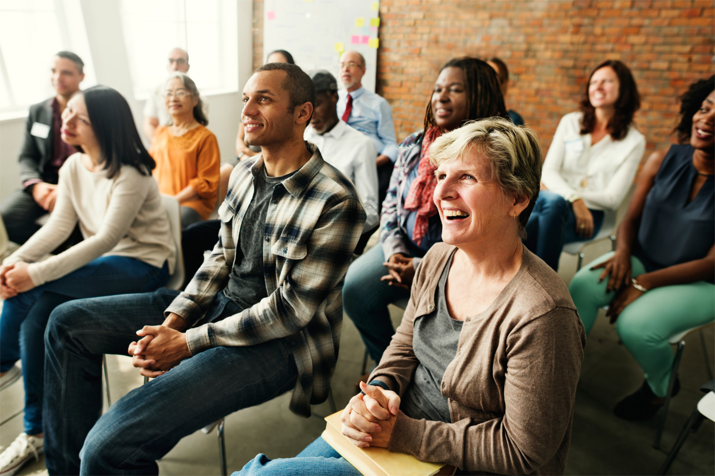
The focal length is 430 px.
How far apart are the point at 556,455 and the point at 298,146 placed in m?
1.09

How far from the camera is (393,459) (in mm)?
930

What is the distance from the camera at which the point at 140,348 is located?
1.25 meters

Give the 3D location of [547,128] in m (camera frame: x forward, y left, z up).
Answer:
(5.07, -2.24, 1.30)

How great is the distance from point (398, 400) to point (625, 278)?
147 centimetres

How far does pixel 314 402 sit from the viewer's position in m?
1.46

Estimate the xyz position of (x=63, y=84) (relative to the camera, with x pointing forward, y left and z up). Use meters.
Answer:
(2.19, 1.50, 0.78)

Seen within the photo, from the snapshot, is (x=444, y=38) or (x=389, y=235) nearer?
(x=389, y=235)

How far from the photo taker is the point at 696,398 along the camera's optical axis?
209 cm

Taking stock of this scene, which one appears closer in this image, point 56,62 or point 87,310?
point 87,310

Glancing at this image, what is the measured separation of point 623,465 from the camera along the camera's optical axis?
169cm

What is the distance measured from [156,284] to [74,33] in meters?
1.25

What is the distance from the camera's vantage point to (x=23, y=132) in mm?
2365

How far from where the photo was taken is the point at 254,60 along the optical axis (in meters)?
1.73

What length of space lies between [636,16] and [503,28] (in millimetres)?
1292

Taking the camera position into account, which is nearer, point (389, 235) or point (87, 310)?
point (87, 310)

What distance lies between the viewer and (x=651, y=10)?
4324 millimetres

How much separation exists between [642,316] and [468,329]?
1.22 m

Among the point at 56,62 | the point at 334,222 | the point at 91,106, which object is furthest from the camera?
the point at 56,62

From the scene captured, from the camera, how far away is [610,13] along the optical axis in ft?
14.7

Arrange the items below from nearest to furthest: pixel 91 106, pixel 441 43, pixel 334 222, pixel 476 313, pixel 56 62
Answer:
1. pixel 476 313
2. pixel 334 222
3. pixel 91 106
4. pixel 56 62
5. pixel 441 43

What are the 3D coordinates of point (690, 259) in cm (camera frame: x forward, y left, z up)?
(186, -145, -9)

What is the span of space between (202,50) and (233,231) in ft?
2.81
